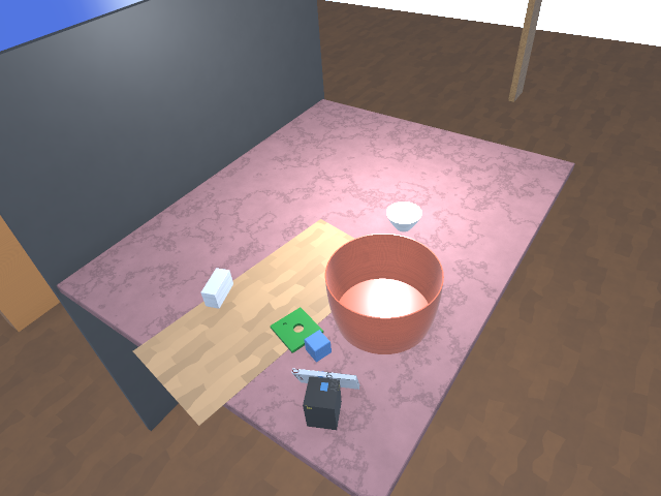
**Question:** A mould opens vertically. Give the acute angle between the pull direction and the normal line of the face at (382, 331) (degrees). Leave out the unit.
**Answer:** 88

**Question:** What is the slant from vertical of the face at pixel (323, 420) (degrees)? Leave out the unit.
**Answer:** 0

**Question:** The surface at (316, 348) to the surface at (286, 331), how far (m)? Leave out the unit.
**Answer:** 0.11

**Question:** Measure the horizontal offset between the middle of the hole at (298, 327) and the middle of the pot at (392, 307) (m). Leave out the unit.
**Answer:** 0.20

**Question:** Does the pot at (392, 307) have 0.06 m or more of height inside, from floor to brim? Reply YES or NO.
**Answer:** YES

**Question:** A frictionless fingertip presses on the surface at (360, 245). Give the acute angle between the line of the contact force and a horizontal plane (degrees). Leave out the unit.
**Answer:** 1

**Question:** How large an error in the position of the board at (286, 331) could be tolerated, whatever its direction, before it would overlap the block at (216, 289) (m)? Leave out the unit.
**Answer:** 0.15

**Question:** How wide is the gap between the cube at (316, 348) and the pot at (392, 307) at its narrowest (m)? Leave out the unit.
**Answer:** 0.04

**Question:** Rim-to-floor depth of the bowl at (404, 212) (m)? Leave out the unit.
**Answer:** 0.05

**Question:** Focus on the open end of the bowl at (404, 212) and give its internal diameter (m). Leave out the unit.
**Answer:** 0.09

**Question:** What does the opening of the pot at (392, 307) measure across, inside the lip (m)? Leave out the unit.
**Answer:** 0.25

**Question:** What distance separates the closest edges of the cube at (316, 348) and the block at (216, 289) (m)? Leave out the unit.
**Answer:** 0.25

